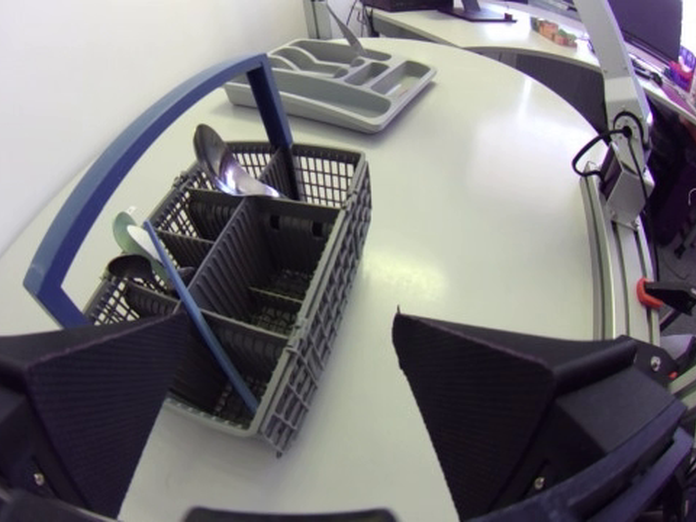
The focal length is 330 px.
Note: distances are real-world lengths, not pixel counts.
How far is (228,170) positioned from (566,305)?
1.128 feet

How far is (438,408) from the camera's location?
8.0cm

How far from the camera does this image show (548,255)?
328 mm

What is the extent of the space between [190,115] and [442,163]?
1.664 ft

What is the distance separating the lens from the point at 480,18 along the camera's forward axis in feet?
3.24

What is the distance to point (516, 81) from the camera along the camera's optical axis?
60.8 centimetres

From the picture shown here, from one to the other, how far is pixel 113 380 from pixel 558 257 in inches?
15.85

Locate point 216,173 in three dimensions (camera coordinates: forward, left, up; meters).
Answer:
(0.199, 0.085, 0.058)

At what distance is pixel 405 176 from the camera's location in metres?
0.41

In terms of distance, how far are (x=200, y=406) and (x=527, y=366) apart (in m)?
0.24

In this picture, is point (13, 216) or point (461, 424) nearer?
point (461, 424)

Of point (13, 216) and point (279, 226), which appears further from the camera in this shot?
point (13, 216)

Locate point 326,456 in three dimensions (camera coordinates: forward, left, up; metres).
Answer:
(0.226, 0.010, -0.153)

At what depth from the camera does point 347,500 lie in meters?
0.20

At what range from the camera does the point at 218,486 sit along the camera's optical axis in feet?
0.67

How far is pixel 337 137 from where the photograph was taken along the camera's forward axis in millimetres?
477

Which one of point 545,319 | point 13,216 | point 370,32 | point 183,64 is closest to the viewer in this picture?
point 545,319

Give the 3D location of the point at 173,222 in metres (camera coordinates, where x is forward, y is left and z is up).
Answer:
(0.248, 0.147, 0.031)

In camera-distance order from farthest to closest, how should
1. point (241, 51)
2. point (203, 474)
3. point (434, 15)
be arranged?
point (434, 15) > point (241, 51) > point (203, 474)

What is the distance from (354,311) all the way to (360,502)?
6.75 inches

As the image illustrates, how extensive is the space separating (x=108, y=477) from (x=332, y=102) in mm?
591

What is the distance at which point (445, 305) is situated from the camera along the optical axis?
302 millimetres

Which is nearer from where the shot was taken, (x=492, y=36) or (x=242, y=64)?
(x=242, y=64)
